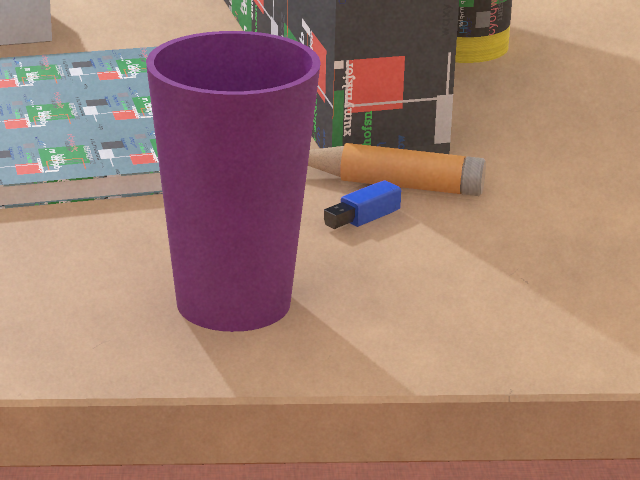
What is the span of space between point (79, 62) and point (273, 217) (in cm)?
28.0

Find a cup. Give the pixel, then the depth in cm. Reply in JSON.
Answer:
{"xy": [233, 170], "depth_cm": 63.4}

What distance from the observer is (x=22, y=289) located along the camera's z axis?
0.70 meters

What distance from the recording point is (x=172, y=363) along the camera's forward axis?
65.1 cm

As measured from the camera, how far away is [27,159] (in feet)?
2.58

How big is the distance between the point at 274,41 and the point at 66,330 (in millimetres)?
140

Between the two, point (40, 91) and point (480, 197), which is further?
point (40, 91)

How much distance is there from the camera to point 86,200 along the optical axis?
2.542ft

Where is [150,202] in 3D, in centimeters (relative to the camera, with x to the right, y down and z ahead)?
(-7.7, -1.7, 77.5)

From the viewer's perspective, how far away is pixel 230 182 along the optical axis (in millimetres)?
636

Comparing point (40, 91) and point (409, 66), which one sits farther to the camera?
point (40, 91)

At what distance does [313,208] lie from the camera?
773 mm

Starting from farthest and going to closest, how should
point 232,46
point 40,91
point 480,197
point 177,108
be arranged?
point 40,91, point 480,197, point 232,46, point 177,108

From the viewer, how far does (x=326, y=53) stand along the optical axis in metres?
0.80

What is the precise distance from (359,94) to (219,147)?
18.2cm

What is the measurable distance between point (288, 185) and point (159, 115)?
0.182ft

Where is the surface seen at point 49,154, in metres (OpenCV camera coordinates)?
(-0.126, -0.040, 0.791)

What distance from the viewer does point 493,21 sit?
36.72 inches
